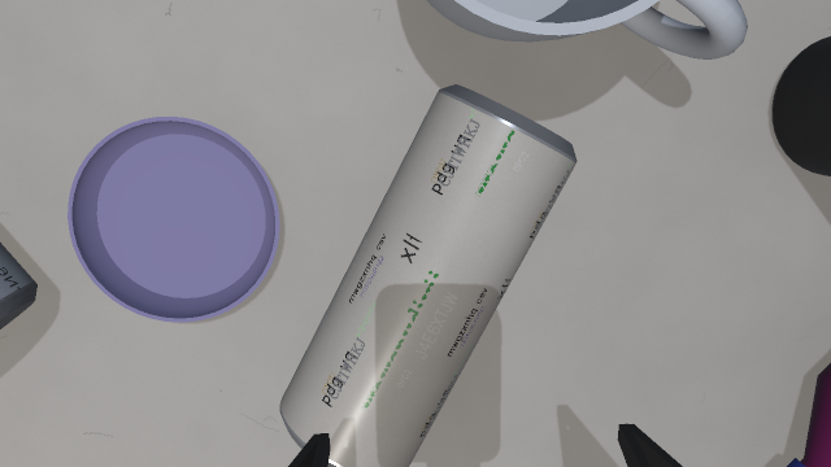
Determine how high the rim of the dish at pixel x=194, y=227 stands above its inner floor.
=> 1 centimeter.
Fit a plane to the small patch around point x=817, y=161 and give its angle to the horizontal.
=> 90 degrees.
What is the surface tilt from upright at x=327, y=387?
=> 53 degrees.
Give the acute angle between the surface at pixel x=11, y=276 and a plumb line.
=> 0 degrees.
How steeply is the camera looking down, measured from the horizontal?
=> 79 degrees.
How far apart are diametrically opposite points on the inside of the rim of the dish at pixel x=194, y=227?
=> 7 centimeters.
